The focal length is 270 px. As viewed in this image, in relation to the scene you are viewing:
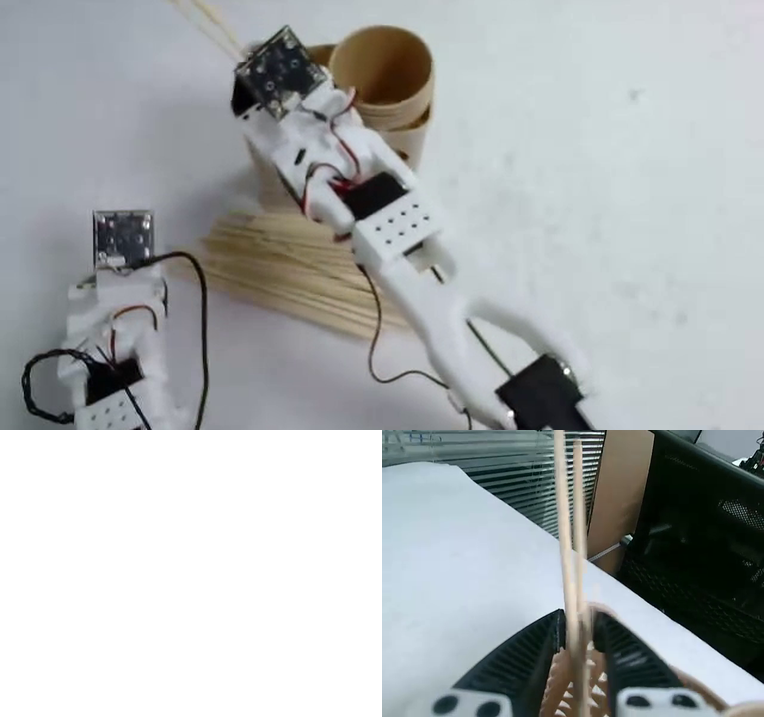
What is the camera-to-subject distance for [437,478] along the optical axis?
513 millimetres

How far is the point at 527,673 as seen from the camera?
0.089 m

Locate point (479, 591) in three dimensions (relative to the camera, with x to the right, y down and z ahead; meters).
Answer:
(-0.123, 0.022, 0.333)

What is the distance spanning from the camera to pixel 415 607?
0.967 feet

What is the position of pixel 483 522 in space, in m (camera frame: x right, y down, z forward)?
(-0.157, -0.085, 0.445)

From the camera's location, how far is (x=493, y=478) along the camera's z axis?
0.755 meters

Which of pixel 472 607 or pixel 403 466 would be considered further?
pixel 403 466

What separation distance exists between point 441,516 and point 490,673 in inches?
16.06

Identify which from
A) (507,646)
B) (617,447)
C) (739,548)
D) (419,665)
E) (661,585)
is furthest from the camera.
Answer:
(617,447)

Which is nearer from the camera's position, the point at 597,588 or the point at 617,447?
the point at 597,588

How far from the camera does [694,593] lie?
0.623 m

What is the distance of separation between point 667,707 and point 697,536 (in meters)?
0.535

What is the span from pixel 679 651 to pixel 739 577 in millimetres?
285

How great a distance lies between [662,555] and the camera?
645mm

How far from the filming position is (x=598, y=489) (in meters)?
1.027

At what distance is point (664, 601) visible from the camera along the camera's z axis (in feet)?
2.234

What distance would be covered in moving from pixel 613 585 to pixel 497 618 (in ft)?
0.584

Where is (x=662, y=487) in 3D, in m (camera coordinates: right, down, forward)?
(0.172, -0.177, 0.557)

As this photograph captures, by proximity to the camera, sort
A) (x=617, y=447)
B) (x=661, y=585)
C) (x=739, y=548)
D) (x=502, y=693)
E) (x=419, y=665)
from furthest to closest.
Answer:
(x=617, y=447) → (x=661, y=585) → (x=739, y=548) → (x=419, y=665) → (x=502, y=693)

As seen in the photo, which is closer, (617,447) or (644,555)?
(644,555)

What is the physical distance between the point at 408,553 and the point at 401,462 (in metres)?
0.335

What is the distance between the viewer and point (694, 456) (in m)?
0.439

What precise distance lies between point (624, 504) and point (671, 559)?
0.645 meters
